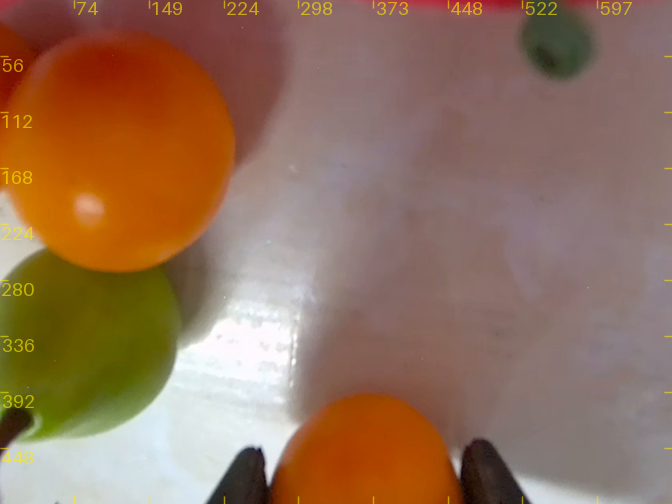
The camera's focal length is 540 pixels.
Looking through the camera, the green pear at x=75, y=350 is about 0.085 m away.
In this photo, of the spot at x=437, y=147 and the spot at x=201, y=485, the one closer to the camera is the spot at x=437, y=147.
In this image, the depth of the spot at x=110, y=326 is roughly 0.089 m.
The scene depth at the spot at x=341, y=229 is 0.097 m.
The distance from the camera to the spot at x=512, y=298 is 0.094 m.
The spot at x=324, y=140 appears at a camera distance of 0.092 m.
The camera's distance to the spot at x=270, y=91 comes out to 0.091 m.
